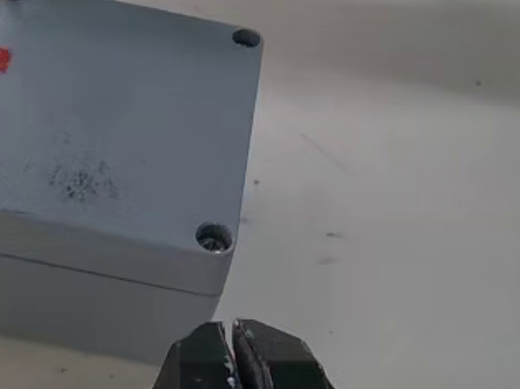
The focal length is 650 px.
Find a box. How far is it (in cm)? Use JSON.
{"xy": [73, 184], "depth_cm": 14.1}
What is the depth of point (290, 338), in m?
0.083
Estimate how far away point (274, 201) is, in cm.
21.7
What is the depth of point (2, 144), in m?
0.145
